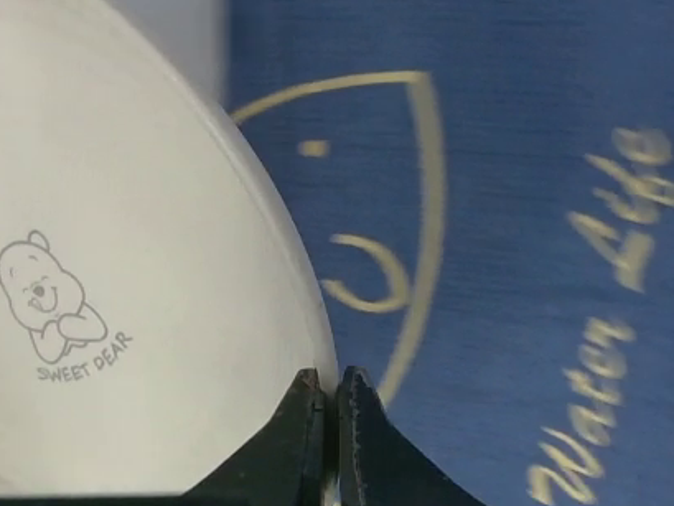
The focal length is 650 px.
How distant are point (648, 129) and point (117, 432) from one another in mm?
210

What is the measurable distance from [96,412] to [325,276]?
0.362 ft

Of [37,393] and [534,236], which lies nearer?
[37,393]

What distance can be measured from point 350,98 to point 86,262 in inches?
4.90

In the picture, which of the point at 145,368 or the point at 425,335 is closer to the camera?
the point at 145,368

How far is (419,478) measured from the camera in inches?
3.28

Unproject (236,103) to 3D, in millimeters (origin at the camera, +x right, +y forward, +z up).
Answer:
(-41, 264, 60)

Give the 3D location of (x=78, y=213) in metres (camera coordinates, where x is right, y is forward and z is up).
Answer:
(-0.069, 0.171, 0.010)

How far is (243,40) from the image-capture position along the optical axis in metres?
0.259

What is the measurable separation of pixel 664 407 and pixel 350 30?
0.631ft

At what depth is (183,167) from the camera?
15.3 cm

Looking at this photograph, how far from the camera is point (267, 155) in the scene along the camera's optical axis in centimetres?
26.5

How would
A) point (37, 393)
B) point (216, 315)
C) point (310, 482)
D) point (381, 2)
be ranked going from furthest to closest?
point (381, 2), point (37, 393), point (216, 315), point (310, 482)

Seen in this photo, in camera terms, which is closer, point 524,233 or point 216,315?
point 216,315

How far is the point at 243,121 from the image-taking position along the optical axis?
264mm

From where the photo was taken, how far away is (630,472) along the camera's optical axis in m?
0.260

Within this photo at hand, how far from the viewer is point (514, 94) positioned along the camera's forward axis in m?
0.243

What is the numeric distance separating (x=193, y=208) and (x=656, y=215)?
0.574 ft

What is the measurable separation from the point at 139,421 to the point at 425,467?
0.401 ft

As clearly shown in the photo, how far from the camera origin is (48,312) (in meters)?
0.185

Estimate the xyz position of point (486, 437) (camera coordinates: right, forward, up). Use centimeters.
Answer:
(6.3, 26.8, -7.8)

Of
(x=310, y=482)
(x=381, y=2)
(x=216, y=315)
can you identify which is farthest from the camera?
(x=381, y=2)

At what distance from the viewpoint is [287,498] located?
0.074m
